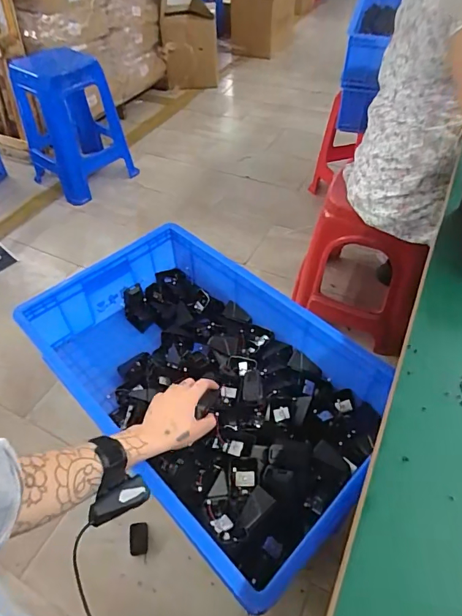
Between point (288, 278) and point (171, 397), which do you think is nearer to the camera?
point (171, 397)

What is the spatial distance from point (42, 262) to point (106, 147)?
86.3 cm

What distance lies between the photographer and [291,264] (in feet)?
5.582

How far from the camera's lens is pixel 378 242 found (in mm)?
1140

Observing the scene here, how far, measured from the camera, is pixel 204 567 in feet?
3.188

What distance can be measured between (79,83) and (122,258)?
4.547 ft

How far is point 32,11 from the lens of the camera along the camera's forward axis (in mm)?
1899

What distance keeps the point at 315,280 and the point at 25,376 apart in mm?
986

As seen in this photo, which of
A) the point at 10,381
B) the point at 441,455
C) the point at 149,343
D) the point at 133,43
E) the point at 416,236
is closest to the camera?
the point at 441,455

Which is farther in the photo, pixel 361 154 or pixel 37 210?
pixel 37 210

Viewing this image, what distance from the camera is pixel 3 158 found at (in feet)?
7.094

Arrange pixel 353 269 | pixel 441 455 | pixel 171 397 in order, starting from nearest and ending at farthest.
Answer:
pixel 441 455
pixel 171 397
pixel 353 269

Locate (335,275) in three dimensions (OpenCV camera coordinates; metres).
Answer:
(0.405, -0.128, 1.606)

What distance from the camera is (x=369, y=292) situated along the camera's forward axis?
1.544m

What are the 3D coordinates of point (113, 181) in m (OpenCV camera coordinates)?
(-0.589, -0.636, 2.054)

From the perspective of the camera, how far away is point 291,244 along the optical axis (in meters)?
1.789

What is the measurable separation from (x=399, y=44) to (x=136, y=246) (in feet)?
2.308

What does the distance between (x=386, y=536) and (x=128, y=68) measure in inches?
111.05

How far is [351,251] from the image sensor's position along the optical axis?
167.4 cm

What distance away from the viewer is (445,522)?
0.363 metres

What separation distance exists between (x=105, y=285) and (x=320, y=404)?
0.511 metres

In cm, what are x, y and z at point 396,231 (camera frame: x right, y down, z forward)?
(41.6, -19.3, 104.1)
